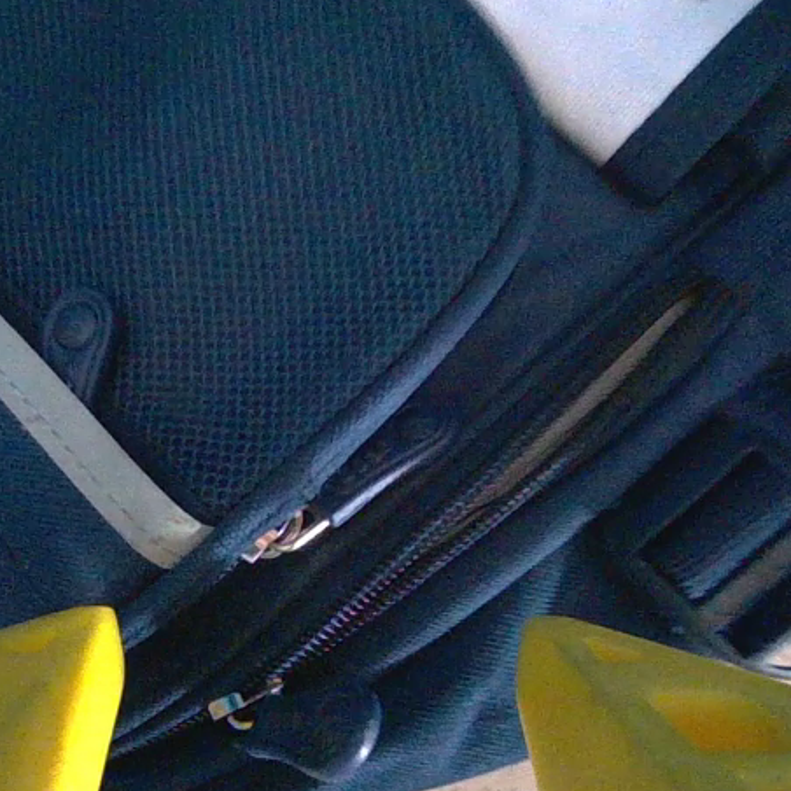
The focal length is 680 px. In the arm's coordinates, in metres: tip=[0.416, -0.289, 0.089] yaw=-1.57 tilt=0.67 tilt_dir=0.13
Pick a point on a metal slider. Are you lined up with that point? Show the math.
Metal slider: at (284, 534)
Going straight down, the gripper lands at: (333, 625)
Offset right in the image ≈ -0.007 m
Offset up in the image ≈ 0.015 m
Image right, in the arm's axes = (cos(yaw), sin(yaw)) = (cos(-1.57), sin(-1.57)) = (0.001, -1.000)
Image up, in the arm's axes = (-sin(yaw), cos(yaw)) = (1.000, 0.001)
Move = offset right · image right + offset up · image up = -0.007 · (0.001, -1.000) + 0.015 · (1.000, 0.001) = (0.015, 0.007) m
Target = tip + move = (0.416, -0.289) + (0.015, 0.007) = (0.431, -0.282) m
Length of the move = √(0.015² + 0.007²) = 0.017 m
Lined up (within 0.02 m)? 0.017 < 0.02, so yes
